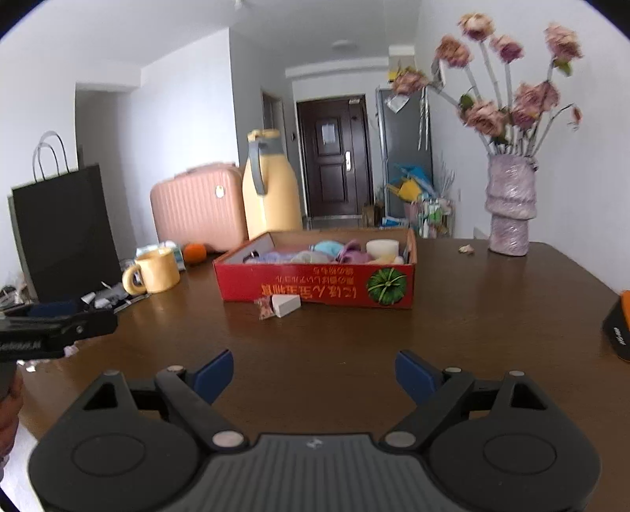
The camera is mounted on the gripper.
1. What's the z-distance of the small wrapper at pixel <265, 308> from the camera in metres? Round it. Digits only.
0.45
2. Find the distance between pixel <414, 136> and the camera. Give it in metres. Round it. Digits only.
2.74
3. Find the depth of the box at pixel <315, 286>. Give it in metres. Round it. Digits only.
0.44
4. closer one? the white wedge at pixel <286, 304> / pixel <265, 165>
white wedge at pixel <286, 304>
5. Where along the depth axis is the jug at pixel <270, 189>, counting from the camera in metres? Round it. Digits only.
0.64
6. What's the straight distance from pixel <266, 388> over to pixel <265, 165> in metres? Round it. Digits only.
0.51
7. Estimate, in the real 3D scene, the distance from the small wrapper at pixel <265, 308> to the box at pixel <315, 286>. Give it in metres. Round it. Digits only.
0.09
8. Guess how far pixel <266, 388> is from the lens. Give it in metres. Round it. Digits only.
0.29
